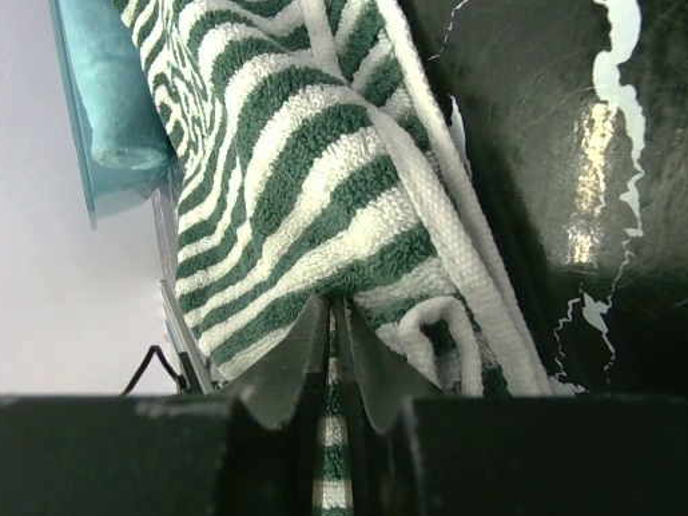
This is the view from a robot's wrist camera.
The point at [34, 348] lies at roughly 79.8 centimeters from the camera.
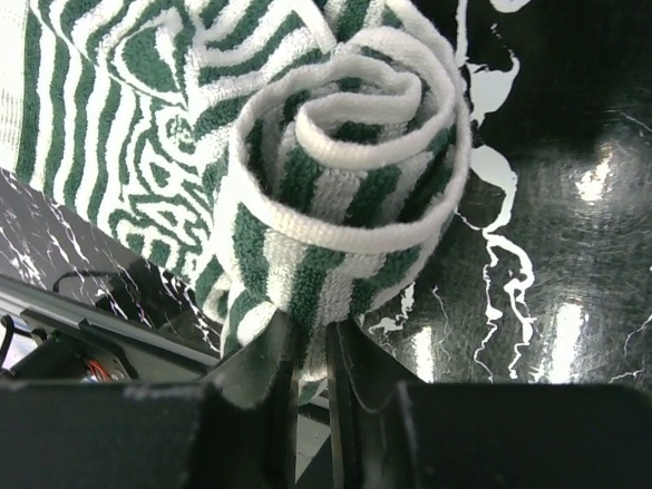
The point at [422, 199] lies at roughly 11.9 centimeters from the camera.
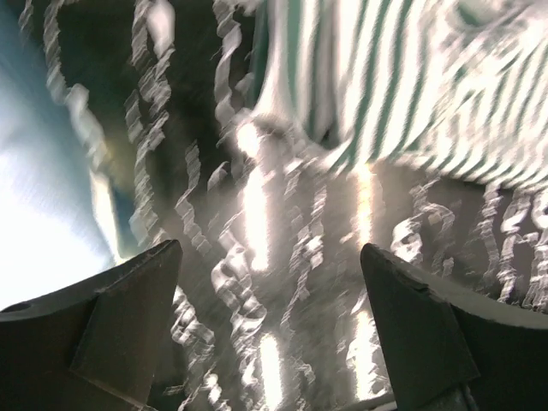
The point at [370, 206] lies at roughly 28.6 centimeters from the camera.
